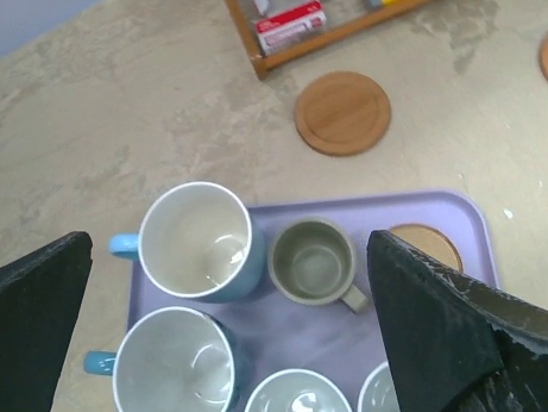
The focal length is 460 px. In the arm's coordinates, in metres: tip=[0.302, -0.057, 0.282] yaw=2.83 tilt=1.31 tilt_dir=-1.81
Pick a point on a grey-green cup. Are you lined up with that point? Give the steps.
Grey-green cup: at (312, 255)
Spot straight below the gripper: (320, 335)
Gap right in the image ≈ -0.002 m
Gap up in the image ≈ 0.064 m
Image right, in the arm's axes = (cos(yaw), sin(yaw)) = (cos(2.83), sin(2.83)) = (-0.952, 0.307)
Image up, in the arm's axes = (-sin(yaw), cos(yaw)) = (-0.307, -0.952)
Move = gap right × image right + gap up × image up = -0.002 × (-0.952, 0.307) + 0.064 × (-0.307, -0.952) = (-0.018, -0.062) m
Target = tip + move = (0.302, -0.057) + (-0.018, -0.062) = (0.284, -0.119) m
Length of the move = √((-0.018)² + (-0.062)²) = 0.065 m
Lined up (within 0.02 m)? 0.065 ≥ 0.02, so no
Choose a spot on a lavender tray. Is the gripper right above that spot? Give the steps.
Lavender tray: at (327, 339)
Spot straight below the gripper: (320, 335)
Gap right in the image ≈ 0.005 m
Gap up in the image ≈ -0.004 m
Image right, in the arm's axes = (cos(yaw), sin(yaw)) = (cos(2.83), sin(2.83)) = (-0.952, 0.307)
Image up, in the arm's axes = (-sin(yaw), cos(yaw)) = (-0.307, -0.952)
Move = gap right × image right + gap up × image up = 0.005 × (-0.952, 0.307) + (-0.004) × (-0.307, -0.952) = (-0.004, 0.005) m
Target = tip + move = (0.302, -0.057) + (-0.004, 0.005) = (0.298, -0.052) m
Length of the move = √((-0.004)² + 0.005²) = 0.006 m
Lined up (within 0.02 m)? 0.006 < 0.02, so yes
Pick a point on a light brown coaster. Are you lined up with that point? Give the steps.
Light brown coaster: at (344, 107)
Spot straight below the gripper: (320, 335)
Gap right in the image ≈ 0.038 m
Gap up in the image ≈ 0.205 m
Image right, in the arm's axes = (cos(yaw), sin(yaw)) = (cos(2.83), sin(2.83)) = (-0.952, 0.307)
Image up, in the arm's axes = (-sin(yaw), cos(yaw)) = (-0.307, -0.952)
Move = gap right × image right + gap up × image up = 0.038 × (-0.952, 0.307) + 0.205 × (-0.307, -0.952) = (-0.099, -0.183) m
Target = tip + move = (0.302, -0.057) + (-0.099, -0.183) = (0.203, -0.240) m
Length of the move = √((-0.099)² + (-0.183)²) = 0.208 m
Lined up (within 0.02 m)? 0.208 ≥ 0.02, so no
